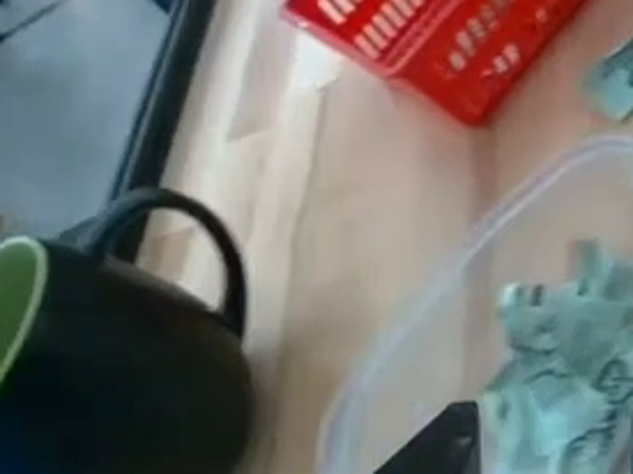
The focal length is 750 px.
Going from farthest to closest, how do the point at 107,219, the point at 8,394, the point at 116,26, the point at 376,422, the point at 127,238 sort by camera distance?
1. the point at 116,26
2. the point at 127,238
3. the point at 107,219
4. the point at 376,422
5. the point at 8,394

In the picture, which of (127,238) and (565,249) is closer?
(565,249)

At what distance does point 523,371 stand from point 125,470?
0.15 meters

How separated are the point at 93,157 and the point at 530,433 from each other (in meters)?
2.63

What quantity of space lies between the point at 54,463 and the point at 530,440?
16.0 cm

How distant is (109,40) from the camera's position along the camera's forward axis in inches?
123.60

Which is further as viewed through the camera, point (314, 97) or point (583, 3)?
point (314, 97)

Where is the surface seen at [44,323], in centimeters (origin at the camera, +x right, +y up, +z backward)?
(-8.6, -2.9, -26.8)

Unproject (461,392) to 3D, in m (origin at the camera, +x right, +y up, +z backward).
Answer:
(0.052, -0.056, -0.264)

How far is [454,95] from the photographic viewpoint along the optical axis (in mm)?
312

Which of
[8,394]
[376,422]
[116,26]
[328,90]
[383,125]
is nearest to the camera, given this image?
[8,394]

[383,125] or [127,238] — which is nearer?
[383,125]

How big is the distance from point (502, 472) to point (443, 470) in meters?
0.17

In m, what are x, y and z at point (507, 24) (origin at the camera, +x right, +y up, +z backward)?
(0.079, 0.088, -0.306)

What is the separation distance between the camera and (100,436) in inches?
10.71

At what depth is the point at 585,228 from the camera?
0.861 feet

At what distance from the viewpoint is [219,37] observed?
1.769ft

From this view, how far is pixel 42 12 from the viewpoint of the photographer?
379.7 centimetres

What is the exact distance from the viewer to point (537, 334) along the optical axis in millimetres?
221

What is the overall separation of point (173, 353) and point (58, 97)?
3.07 meters

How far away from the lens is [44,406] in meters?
0.26

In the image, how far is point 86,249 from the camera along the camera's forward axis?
301 mm

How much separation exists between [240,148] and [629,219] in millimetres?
256
